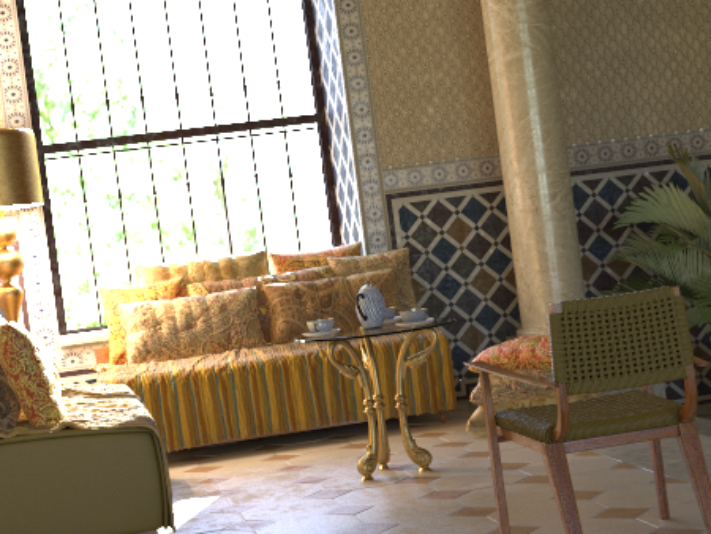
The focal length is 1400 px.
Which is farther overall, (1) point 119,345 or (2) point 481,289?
(2) point 481,289

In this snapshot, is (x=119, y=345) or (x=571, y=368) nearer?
(x=571, y=368)

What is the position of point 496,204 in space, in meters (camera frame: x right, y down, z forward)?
(1.28, -0.57, 12.92)

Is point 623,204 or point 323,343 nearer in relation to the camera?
point 323,343

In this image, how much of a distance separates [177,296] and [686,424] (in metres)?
6.11

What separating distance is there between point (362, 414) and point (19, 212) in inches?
137

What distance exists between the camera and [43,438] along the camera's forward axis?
750 centimetres

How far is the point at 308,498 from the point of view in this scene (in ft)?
29.0

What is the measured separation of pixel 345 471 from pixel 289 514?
4.38 ft

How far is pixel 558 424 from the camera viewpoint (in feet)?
20.6

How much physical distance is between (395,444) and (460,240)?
110 inches

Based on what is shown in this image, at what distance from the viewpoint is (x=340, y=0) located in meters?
12.6

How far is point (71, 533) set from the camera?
296 inches

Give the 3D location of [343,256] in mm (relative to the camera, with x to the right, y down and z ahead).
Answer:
(-110, -90, 12421)

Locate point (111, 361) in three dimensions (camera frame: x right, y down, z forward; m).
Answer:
(-2.05, 0.79, 11.62)

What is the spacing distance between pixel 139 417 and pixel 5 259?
3.64m

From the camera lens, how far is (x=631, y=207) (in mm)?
12010

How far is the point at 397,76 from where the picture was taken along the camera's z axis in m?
12.7

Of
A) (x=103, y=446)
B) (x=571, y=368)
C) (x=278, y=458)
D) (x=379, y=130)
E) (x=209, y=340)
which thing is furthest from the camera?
(x=379, y=130)

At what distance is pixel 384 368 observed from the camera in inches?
445

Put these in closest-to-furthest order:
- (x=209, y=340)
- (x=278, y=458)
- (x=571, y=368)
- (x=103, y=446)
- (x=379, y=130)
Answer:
(x=571, y=368) → (x=103, y=446) → (x=278, y=458) → (x=209, y=340) → (x=379, y=130)

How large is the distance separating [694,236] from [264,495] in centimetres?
517

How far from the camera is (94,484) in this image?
7.55 metres
